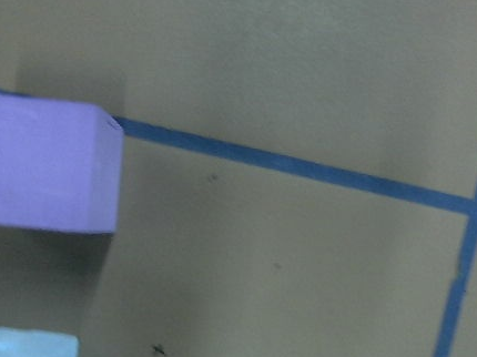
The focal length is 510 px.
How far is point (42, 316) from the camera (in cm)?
29.6
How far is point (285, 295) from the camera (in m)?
0.304
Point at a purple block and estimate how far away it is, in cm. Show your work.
Location: (38, 157)
Edge pixels: (34, 227), (45, 100)
Apparent size = √((45 − 34)² + (227 − 100)²) = 127 px
Physical size ≈ 5.8 cm
Depth = focal length × physical size ÷ apparent size = 510 × 5.8 ÷ 127 = 23.3 cm
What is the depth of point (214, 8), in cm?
29.6
